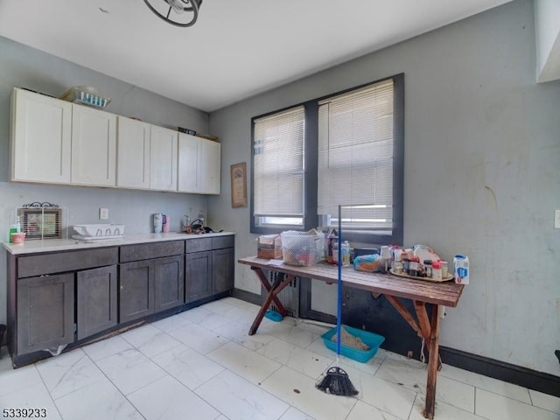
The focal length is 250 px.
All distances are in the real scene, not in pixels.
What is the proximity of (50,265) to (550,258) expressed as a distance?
146 inches

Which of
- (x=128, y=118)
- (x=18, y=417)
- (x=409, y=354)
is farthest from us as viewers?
(x=128, y=118)

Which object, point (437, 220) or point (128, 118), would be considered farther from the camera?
point (128, 118)

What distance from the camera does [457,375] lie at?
6.15 feet

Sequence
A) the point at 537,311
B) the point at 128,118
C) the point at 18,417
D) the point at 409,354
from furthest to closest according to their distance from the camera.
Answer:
the point at 128,118, the point at 409,354, the point at 537,311, the point at 18,417

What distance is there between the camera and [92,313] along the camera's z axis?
225cm

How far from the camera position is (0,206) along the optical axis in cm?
222

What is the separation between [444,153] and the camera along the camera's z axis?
6.71 feet

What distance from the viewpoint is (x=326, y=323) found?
2.65 m

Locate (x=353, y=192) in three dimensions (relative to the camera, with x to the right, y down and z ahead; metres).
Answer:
(0.73, -0.17, 2.51)

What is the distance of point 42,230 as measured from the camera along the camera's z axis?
2434 millimetres

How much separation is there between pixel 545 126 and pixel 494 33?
2.59ft

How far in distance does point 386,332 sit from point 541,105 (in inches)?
81.2

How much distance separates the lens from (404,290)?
63.6 inches

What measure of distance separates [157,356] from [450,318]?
7.95 feet

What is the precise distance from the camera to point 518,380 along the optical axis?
5.79ft

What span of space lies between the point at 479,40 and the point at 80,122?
11.5 feet

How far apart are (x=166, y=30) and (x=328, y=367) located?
10.1 feet

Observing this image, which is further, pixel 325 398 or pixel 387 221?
pixel 387 221

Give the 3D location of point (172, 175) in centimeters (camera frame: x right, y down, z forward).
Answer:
(-137, -44, 320)

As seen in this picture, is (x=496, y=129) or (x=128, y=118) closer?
(x=496, y=129)

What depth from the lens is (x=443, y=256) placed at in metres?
2.05

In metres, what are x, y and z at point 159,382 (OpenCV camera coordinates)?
(-0.85, 1.23, 1.78)
